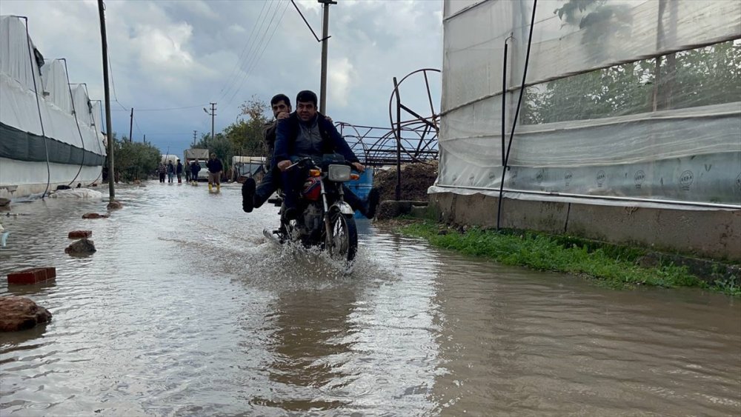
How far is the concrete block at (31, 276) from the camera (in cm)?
445.7
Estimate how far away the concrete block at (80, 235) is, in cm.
735.2
